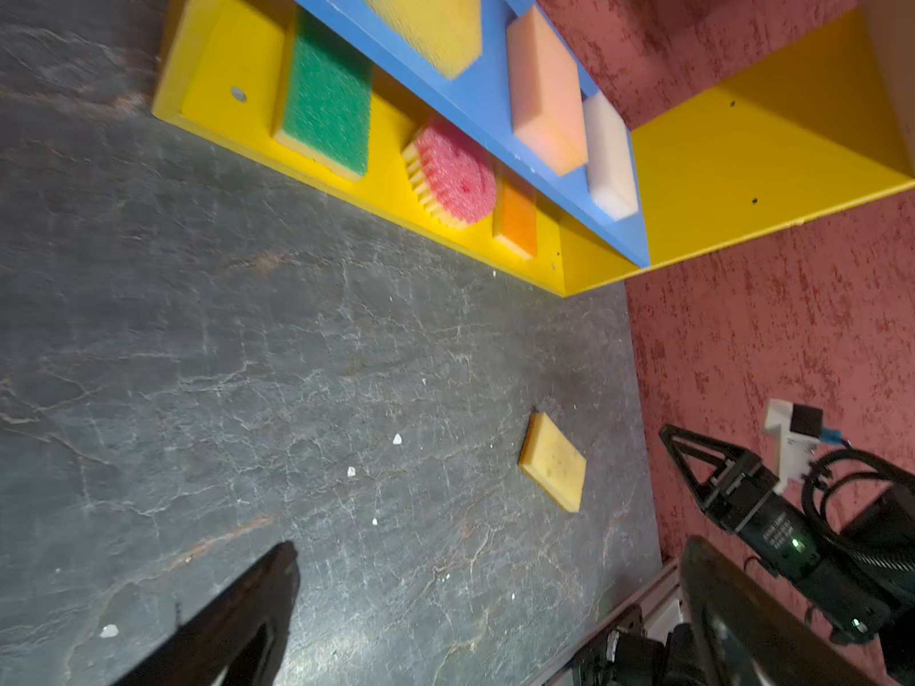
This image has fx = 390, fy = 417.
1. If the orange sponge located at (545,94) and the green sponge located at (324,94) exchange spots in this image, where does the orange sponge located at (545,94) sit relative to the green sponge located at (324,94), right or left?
Left.
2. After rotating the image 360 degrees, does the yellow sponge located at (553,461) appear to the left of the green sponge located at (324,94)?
No.
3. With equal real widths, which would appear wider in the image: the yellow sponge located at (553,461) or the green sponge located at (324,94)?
The green sponge.
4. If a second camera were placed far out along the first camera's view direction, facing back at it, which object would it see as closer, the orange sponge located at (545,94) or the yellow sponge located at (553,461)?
The yellow sponge.
